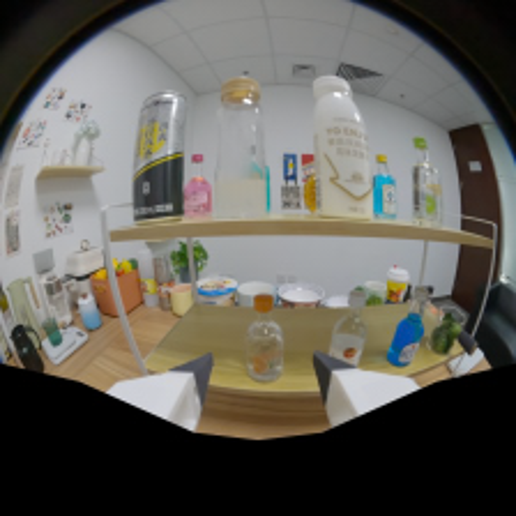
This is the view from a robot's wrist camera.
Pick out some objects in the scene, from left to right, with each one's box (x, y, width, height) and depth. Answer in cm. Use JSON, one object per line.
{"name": "orange basket", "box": [90, 270, 53, 46], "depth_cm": 61.8}
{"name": "black and silver can", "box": [134, 90, 53, 133], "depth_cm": 14.2}
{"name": "green potted plant", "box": [170, 240, 40, 43], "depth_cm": 136.8}
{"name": "pink bottle", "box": [184, 154, 28, 65], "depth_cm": 26.8}
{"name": "clear bottle with orange cap", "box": [214, 76, 53, 143], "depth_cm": 15.4}
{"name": "white bowl", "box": [237, 281, 39, 25], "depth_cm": 58.9}
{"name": "clear glass bottle", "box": [246, 295, 37, 87], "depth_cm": 18.0}
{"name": "white milk bottle", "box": [313, 76, 60, 143], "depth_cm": 12.8}
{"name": "clear glass bottle", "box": [329, 290, 37, 76], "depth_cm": 17.3}
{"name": "clear glass bottle", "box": [373, 154, 23, 65], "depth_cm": 22.5}
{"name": "blue liquid bottle", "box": [387, 286, 41, 80], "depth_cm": 16.7}

